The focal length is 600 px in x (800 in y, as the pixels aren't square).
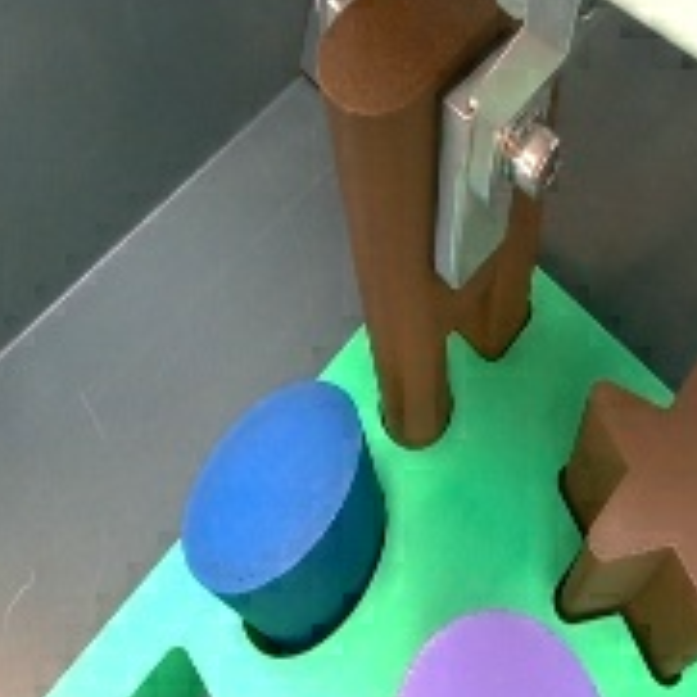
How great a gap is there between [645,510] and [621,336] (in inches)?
4.19

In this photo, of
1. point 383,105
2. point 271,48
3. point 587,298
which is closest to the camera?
point 383,105

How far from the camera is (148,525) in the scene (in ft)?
0.892

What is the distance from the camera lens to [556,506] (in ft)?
0.606

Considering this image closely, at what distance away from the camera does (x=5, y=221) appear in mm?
300

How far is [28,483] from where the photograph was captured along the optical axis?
0.290 m

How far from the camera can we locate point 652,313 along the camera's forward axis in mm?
233

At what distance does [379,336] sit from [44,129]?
0.218 metres

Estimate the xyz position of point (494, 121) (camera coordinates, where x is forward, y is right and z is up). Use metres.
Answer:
(0.102, 0.026, 0.030)

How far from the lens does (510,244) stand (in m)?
0.169

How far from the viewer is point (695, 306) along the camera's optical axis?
222 millimetres

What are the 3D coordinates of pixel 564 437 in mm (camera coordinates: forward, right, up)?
(194, 71, -22)

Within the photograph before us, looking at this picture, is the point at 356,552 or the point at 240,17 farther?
the point at 240,17

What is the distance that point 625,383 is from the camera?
198 millimetres

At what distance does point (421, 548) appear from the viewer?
19.0 cm

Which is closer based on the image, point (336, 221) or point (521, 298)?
point (521, 298)

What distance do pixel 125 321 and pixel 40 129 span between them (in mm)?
79

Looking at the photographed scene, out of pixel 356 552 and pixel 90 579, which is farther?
pixel 90 579

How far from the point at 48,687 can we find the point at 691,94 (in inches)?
12.10

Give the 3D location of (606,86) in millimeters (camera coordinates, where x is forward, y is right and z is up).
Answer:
(234, 105, 80)

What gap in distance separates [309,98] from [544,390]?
0.696 feet

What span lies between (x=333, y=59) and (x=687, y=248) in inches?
6.81

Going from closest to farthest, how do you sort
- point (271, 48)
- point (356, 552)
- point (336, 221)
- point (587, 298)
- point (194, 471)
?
point (356, 552)
point (587, 298)
point (194, 471)
point (336, 221)
point (271, 48)
